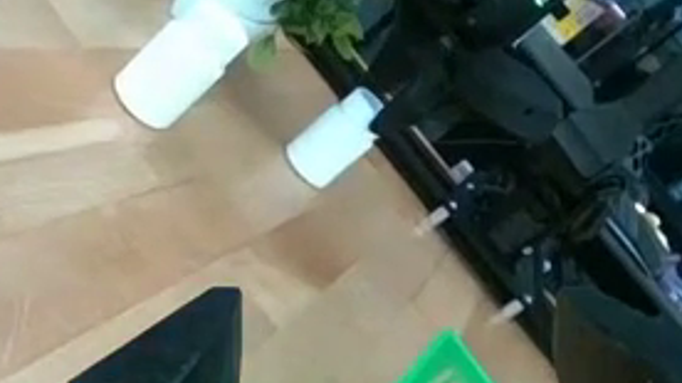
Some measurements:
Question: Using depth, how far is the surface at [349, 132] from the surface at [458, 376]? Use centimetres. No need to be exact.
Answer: I get 22 cm.

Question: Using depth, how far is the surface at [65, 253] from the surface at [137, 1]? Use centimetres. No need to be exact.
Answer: I get 27 cm.

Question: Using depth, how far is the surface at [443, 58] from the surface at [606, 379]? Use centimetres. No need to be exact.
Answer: I get 44 cm.

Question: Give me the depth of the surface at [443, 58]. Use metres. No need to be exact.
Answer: The depth is 0.52 m.

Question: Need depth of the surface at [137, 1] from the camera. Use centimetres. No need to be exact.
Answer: 55 cm, roughly.

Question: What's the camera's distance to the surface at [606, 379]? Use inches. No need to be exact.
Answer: 4 in, roughly.

